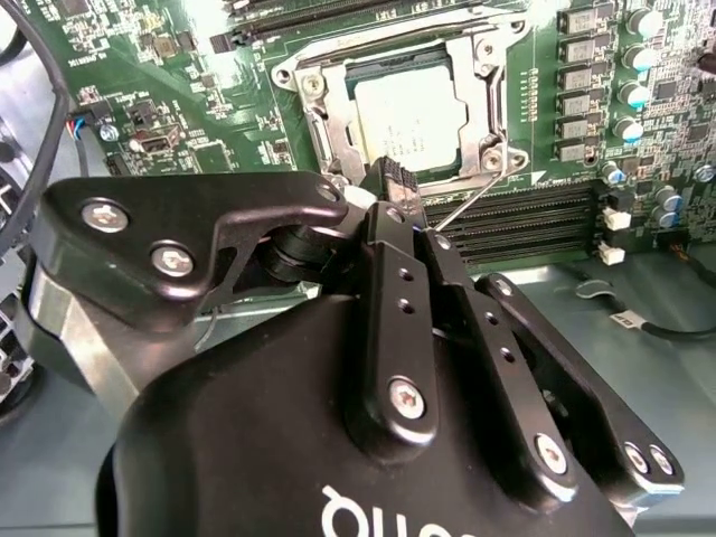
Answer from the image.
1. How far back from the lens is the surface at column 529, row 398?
roughly 3.2 inches
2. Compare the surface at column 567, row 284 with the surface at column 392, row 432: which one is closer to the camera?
the surface at column 392, row 432
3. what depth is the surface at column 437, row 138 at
roughly 7.5 inches
